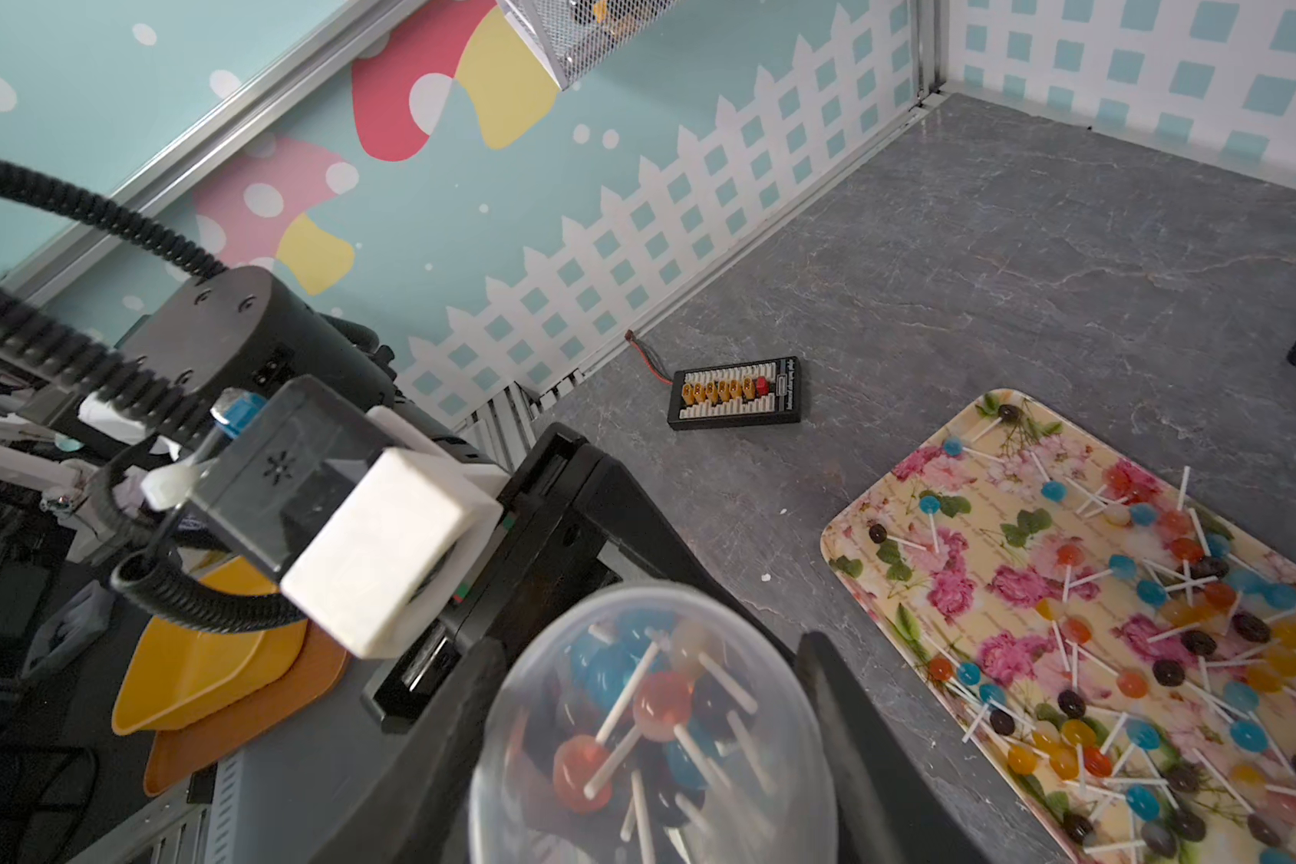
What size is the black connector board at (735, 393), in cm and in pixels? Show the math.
Physical size ~ 14.2 cm
Edge pixels: (670, 399), (799, 388)
Apparent size = sqrt((799 - 670)**2 + (399 - 388)**2) = 129 px
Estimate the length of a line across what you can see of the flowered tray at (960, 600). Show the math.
Physical size ~ 22.0 cm
Edge pixels: (1031, 810), (1221, 517)
Apparent size = sqrt((1221 - 1031)**2 + (810 - 517)**2) = 349 px
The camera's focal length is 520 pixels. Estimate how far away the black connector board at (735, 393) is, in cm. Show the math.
Distance from the camera = focal length * physical size / apparent size = 520 * 14.2 / 129 = 57.2 cm
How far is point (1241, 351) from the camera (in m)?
0.40
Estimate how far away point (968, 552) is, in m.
0.40
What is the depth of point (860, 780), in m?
0.06
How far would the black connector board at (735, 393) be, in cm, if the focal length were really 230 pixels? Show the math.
Distance from the camera = focal length * physical size / apparent size = 230 * 14.2 / 129 = 25.3 cm
